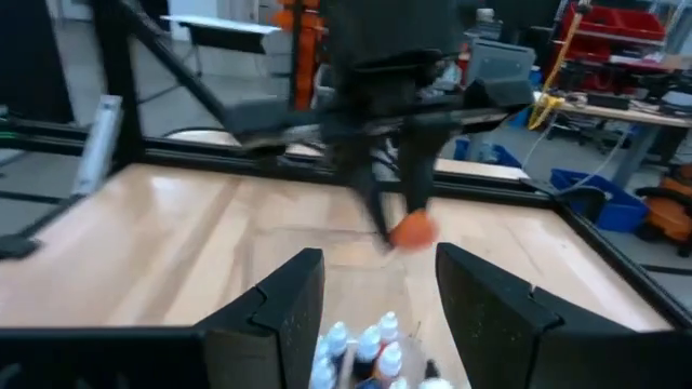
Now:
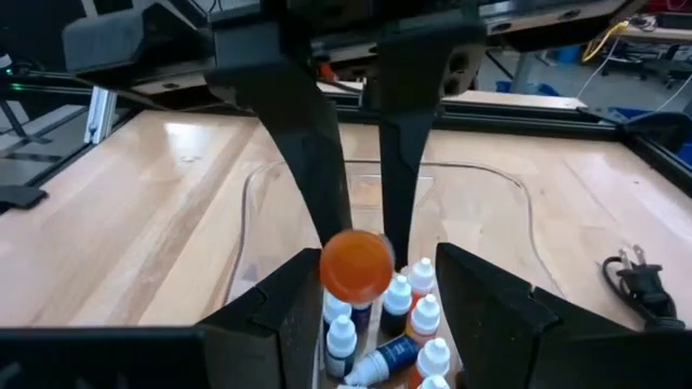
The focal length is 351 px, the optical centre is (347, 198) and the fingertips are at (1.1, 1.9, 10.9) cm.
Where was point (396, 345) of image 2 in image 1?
[366, 386]
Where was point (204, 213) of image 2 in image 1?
[195, 265]
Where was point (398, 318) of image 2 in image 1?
[367, 364]
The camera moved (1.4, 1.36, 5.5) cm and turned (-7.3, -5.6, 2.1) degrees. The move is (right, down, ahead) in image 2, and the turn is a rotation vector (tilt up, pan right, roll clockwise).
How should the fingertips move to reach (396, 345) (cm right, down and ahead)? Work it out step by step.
Match in image 1: (366, 386)
Lens distortion: small
Without the rotation = (366, 386) rotated by (7.3, 5.6, -2.1) degrees = (404, 332)
Shift in y = 332 - 345 = -13 px
Pixels from centre = 332 - 198 = 134 px
Depth = (focal length × move down - pixels from centre × move ahead) / shift = (351 × 1.36 - 134 × 5.5) / (-13) = (477.36 - 737) / (-13) = -259.64 / (-13) = 20.0 cm
Right of the camera = (x - centre x) × depth / focal length = (396 - 347) × 20.0 / 351 = 2.8 cm
Down from the camera = (y - centre y) × depth / focal length = (345 - 198) × 20.0 / 351 = 8.4 cm
Offset = (right, down, depth) - fingertips = (2.8, 8.4, 20.0) - (1.1, 1.9, 10.9) = (1.7, 6.5, 9.1) cm
If I closed now, would that point be between the fingertips? no
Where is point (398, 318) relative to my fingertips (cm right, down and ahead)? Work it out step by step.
Match in image 1: (367, 364)
Lens distortion: small
Without the rotation = (367, 364) rotated by (7.3, 5.6, -2.1) degrees = (405, 312)
Shift in x = 405 - 398 = 7 px, too small to triangulate
Depth ≈ 22.0 cm
Right of the camera = (x - centre x) × depth / focal length = (398 - 347) × 22.0 / 351 = 3.2 cm
Down from the camera = (y - centre y) × depth / focal length = (318 - 198) × 22.0 / 351 = 7.5 cm
Offset = (right, down, depth) - fingertips = (3.2, 7.5, 22.0) - (1.1, 1.9, 10.9) = (2.1, 5.6, 11.1) cm
If I closed now, would that point be between the fingertips? no
